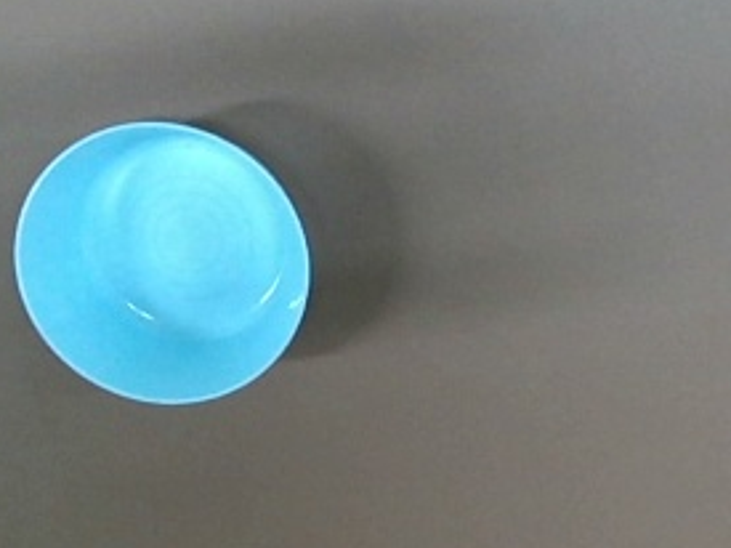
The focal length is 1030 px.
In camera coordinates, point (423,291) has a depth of 0.472 metres.
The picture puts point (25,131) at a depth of 0.468 metres.
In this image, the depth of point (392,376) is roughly 0.486 metres.
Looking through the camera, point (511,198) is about 0.454 metres away.
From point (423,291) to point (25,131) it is 0.189 metres.
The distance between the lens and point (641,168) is 0.444 metres.
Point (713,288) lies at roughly 0.457 metres from the camera.
